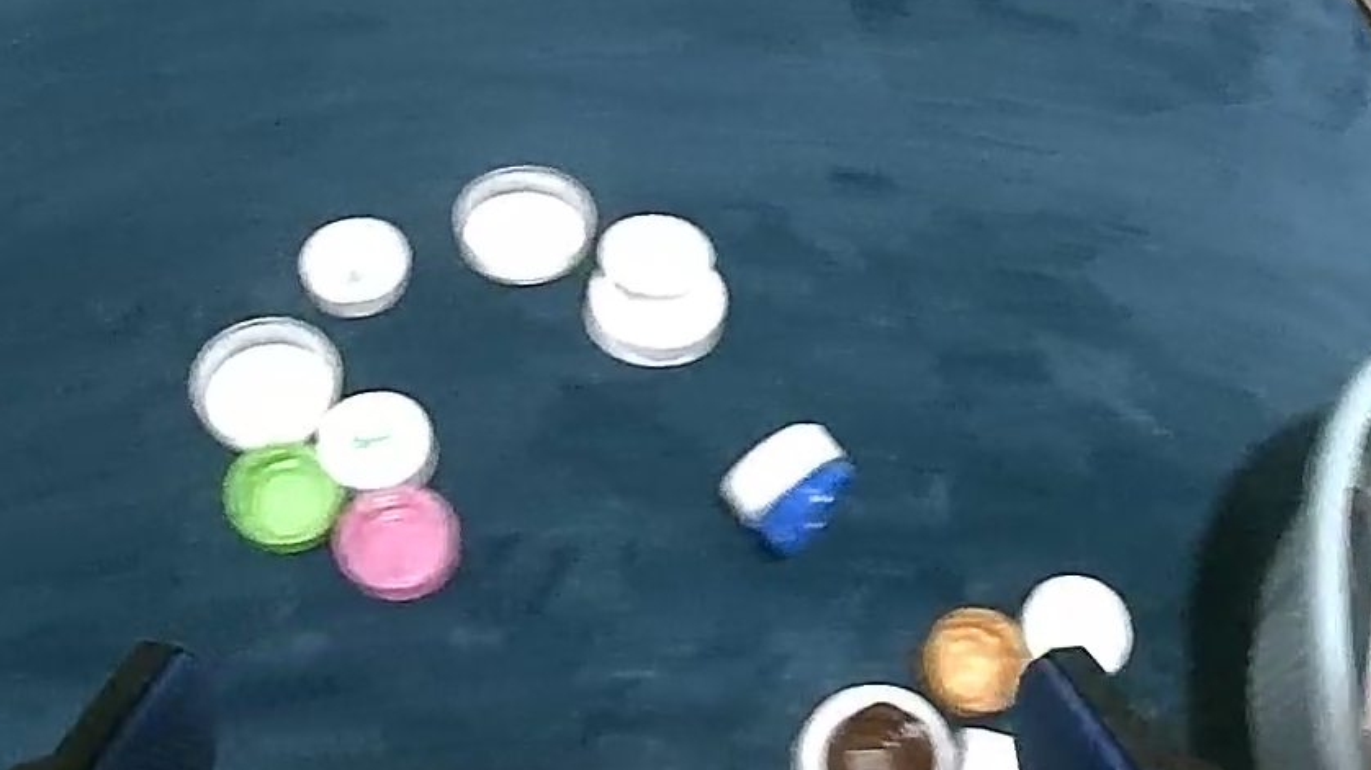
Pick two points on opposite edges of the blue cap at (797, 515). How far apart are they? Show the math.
Actual size ≈ 3.1 cm
Edges: (767, 546), (850, 462)
Size in the image = √((850 - 767)² + (546 - 462)²) = 118 px
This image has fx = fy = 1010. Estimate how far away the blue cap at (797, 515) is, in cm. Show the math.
Distance from the camera = focal length × actual size / size in the image = 1010 × 3.1 / 118 = 26.5 cm
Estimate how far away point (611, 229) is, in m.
0.295
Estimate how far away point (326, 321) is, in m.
0.289
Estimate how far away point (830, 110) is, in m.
0.362
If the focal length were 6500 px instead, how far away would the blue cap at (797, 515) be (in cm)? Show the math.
Distance from the camera = focal length × actual size / size in the image = 6500 × 3.1 / 118 = 170.8 cm
